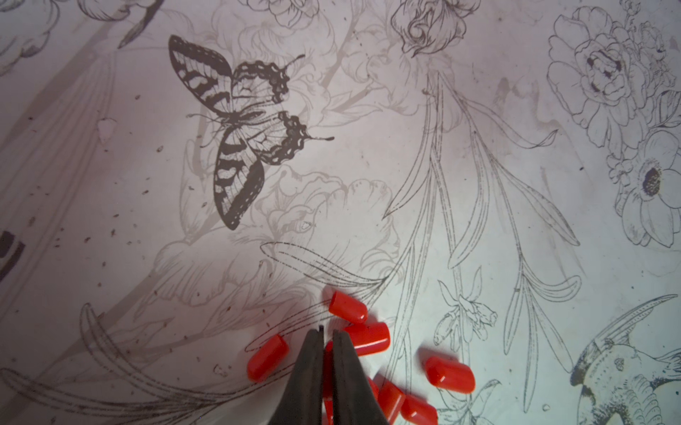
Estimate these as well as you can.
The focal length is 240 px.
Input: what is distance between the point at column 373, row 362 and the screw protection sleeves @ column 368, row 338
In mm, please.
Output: About 16 millimeters, straight-line.
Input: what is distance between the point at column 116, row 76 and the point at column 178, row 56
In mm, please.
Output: About 27 millimeters, straight-line.
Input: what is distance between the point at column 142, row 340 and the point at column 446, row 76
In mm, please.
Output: About 199 millimeters, straight-line.
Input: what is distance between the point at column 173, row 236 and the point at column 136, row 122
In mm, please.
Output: About 51 millimeters, straight-line.
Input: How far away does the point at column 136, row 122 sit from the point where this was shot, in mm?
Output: That's 106 millimeters.
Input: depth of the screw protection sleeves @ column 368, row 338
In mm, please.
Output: Roughly 106 millimeters from the viewpoint.
